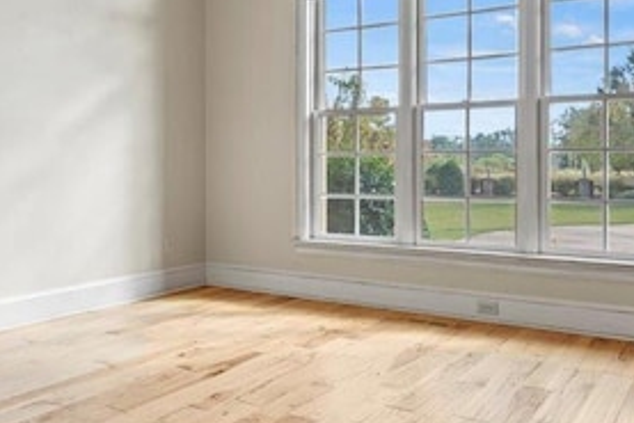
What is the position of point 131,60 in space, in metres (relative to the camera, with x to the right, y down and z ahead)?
(-1.35, -1.10, 4.56)

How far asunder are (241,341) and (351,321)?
2.70ft

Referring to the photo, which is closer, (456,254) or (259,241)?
(456,254)

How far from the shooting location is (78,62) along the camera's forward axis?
416 centimetres

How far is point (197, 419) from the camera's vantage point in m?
2.57

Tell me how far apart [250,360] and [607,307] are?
203cm

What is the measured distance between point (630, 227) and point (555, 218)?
15.7 inches

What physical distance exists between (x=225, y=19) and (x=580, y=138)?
2.77 meters

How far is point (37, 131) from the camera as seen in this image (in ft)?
12.9

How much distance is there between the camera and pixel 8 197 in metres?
3.77

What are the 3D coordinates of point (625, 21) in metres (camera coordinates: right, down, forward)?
(1.74, -1.10, 3.85)

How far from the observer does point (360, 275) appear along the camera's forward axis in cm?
469

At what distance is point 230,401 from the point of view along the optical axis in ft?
9.10

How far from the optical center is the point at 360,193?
15.8 feet

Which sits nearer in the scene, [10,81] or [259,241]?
[10,81]

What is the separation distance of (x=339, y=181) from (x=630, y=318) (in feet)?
6.65

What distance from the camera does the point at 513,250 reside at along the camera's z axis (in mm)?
4206

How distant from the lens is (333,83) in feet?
15.9

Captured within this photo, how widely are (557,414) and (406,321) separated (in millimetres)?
1530

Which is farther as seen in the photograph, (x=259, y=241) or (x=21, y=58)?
(x=259, y=241)

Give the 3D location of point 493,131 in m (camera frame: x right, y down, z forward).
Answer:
(1.10, -0.53, 4.26)
